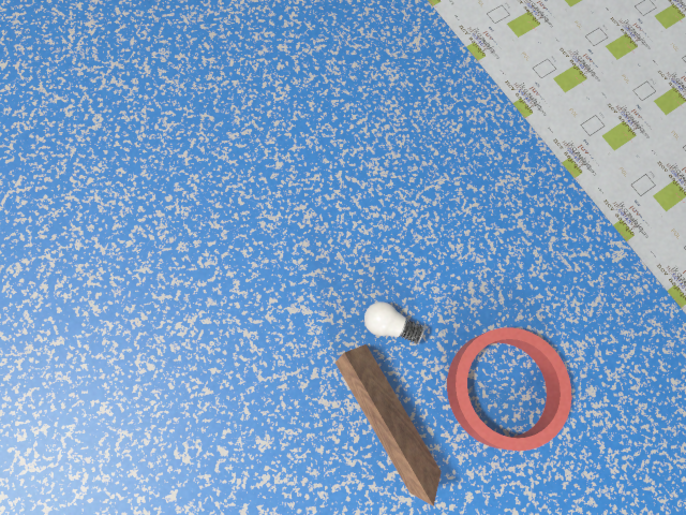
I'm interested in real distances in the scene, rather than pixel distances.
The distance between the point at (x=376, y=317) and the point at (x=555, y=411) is 15.9 centimeters.
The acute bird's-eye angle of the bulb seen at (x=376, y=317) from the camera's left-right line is 22°.
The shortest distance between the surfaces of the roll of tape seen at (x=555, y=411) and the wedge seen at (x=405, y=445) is 3.3 centimeters.
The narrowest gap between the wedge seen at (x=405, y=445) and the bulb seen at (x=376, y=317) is 1.1 centimeters.
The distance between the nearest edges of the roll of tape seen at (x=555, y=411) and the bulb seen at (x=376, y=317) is 3.4 centimeters.
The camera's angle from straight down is 17°.
